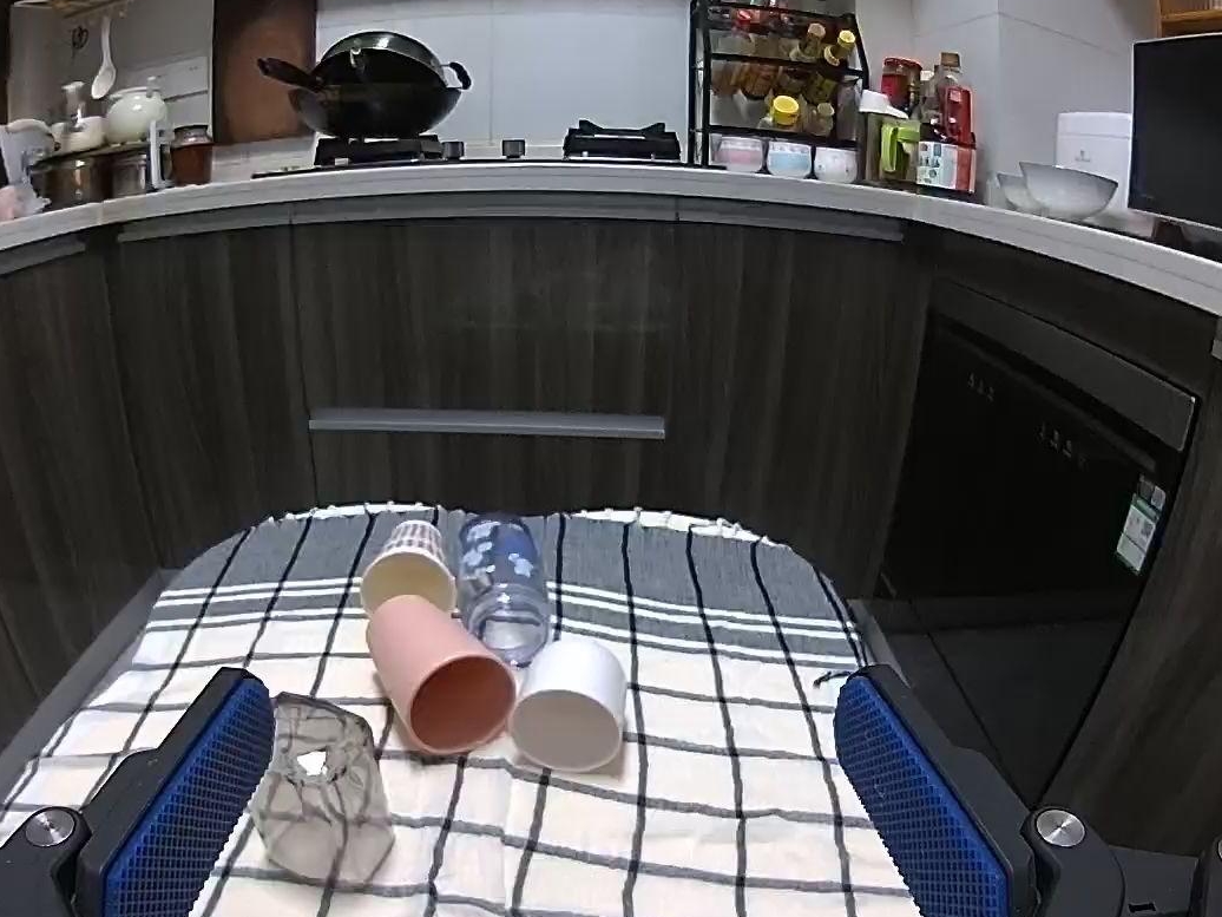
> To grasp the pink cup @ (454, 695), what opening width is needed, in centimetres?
Around 6.4 cm, I'd say.
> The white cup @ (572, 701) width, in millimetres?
Around 60 mm, I'd say.
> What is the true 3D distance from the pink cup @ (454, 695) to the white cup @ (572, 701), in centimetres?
About 8.7 cm, straight-line.
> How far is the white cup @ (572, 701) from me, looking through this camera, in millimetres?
The white cup @ (572, 701) sits about 394 mm away.
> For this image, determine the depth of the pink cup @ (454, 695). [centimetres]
Close to 44.0 cm.
